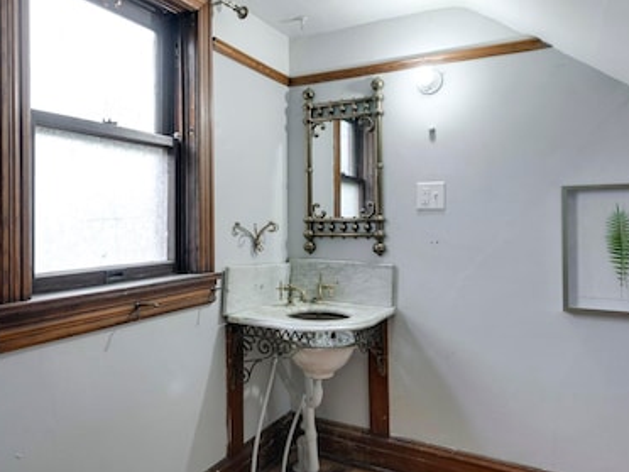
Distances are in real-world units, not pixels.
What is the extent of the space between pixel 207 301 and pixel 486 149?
1.38 m

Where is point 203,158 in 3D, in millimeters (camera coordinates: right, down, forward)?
(-454, -316, 1880)

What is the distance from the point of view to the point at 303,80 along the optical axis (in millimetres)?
2461

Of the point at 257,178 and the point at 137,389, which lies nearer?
the point at 137,389

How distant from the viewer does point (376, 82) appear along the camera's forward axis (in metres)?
2.27

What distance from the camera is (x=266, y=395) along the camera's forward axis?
7.33 ft

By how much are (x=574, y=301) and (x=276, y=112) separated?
5.32ft

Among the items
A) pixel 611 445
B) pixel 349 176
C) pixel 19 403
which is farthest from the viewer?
pixel 349 176

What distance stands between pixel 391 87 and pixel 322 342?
1257mm

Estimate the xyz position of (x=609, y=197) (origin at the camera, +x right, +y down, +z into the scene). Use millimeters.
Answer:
(1149, -151, 1848)

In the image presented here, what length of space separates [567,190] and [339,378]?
1.38 meters

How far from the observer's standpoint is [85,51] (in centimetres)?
155

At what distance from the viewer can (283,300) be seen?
95.0 inches

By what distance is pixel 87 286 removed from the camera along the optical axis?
1.51 meters

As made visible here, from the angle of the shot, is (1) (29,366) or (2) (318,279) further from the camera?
(2) (318,279)

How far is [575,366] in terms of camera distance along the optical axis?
1.91 metres

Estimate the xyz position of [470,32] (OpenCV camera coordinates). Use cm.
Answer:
(69, -90, 209)

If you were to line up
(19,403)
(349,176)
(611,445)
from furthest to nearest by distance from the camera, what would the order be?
(349,176) > (611,445) > (19,403)

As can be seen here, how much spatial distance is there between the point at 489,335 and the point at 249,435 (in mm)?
1196

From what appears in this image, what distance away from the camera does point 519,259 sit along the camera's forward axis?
6.56 ft

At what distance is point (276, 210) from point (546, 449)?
1.62 meters

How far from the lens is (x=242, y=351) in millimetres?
2132

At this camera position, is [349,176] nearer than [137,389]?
No
